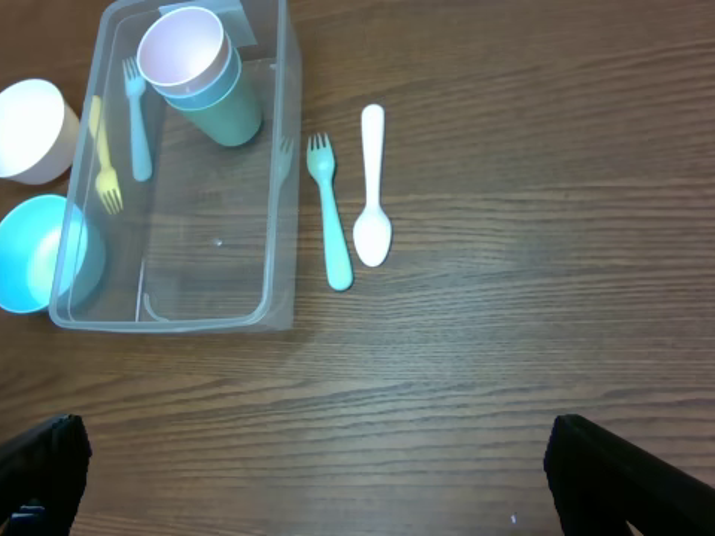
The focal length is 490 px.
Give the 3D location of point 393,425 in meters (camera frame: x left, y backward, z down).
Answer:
(-0.027, -0.384, 0.123)

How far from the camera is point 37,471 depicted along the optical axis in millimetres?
74

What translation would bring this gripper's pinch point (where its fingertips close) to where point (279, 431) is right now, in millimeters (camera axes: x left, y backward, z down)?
(56, -303, 101)

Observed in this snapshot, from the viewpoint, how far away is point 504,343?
0.389 m

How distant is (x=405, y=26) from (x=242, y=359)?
14.34 inches

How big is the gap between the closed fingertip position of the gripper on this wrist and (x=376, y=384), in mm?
308

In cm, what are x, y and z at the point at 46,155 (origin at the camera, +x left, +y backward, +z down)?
(32.4, -47.2, -11.8)

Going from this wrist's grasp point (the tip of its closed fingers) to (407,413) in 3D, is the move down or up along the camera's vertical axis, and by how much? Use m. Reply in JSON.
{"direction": "down", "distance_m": 0.079}

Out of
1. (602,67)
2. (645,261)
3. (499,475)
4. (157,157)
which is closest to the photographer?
(499,475)

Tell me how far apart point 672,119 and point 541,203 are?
0.124 metres

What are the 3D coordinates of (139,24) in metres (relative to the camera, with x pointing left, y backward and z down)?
(0.213, -0.448, -0.237)

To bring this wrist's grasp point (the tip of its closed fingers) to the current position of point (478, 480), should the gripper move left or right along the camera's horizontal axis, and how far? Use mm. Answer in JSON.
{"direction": "right", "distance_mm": 98}

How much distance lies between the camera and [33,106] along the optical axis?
514mm

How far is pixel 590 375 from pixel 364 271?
189 millimetres

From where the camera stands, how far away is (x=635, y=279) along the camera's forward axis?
387mm

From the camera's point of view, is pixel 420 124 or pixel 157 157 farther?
pixel 157 157

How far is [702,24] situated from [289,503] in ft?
1.732

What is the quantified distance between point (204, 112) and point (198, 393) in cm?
24.6

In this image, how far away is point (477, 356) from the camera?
0.389 metres

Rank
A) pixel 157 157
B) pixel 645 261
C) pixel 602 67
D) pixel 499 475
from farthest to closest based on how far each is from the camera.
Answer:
pixel 157 157, pixel 602 67, pixel 645 261, pixel 499 475

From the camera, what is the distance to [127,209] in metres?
0.453

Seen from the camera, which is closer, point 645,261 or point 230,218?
point 645,261

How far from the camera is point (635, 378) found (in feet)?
1.205

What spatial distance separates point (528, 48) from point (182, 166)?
0.353 meters

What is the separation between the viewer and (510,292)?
0.399 meters

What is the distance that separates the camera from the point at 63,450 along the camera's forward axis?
0.270 feet

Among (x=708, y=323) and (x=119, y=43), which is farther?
(x=119, y=43)
